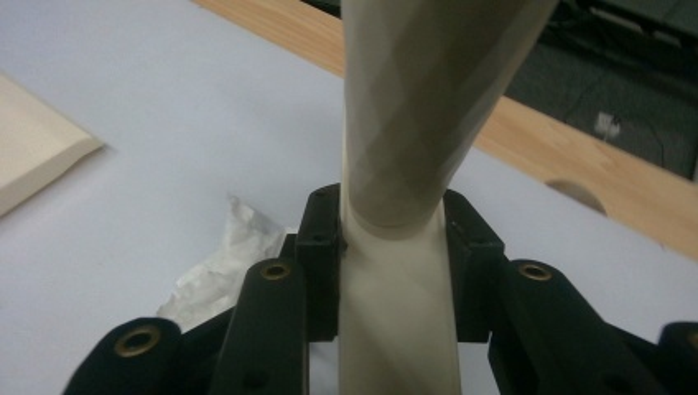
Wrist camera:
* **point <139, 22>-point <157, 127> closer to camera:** point <157, 127>
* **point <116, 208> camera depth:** 20.2 cm
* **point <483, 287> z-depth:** 7.9 cm
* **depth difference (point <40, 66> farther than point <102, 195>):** 5.2 cm
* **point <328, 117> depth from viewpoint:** 25.7 cm
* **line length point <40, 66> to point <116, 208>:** 14.8 cm
